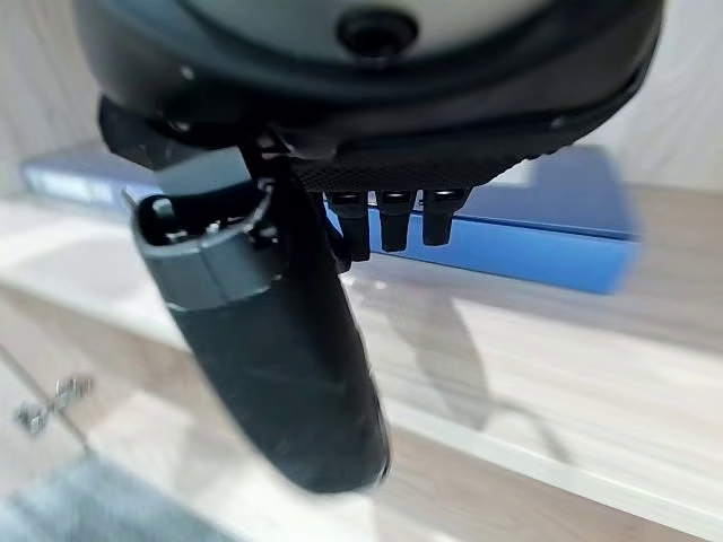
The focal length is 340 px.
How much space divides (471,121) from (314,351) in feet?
0.15

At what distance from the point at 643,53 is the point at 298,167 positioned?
0.05 metres

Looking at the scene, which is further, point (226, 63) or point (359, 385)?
point (359, 385)

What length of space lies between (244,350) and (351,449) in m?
0.04

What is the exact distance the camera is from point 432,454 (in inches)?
5.84

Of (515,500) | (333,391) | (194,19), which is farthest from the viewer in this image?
(515,500)

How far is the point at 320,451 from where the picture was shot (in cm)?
8.0

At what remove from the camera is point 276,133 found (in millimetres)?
51

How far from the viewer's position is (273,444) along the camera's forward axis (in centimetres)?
7.7

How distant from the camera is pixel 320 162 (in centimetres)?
6.0

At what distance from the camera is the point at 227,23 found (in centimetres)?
4.0

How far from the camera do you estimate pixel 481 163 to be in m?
0.06

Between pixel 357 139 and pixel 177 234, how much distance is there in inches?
1.30

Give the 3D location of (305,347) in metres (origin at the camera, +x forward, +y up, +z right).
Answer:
(0.062, -0.012, -0.010)

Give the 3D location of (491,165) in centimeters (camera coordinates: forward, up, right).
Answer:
(6.4, 2.2, 2.5)

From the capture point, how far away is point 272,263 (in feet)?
0.18

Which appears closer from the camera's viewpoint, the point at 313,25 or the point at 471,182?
the point at 313,25

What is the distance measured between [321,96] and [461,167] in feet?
0.10

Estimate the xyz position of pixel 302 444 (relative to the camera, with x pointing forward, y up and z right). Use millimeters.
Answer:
(77, -37, -13)

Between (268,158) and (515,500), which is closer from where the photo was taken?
(268,158)

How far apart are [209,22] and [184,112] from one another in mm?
12

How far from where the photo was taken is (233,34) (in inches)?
1.60

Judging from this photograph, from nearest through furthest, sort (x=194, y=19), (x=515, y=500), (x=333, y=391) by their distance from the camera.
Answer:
(x=194, y=19), (x=333, y=391), (x=515, y=500)
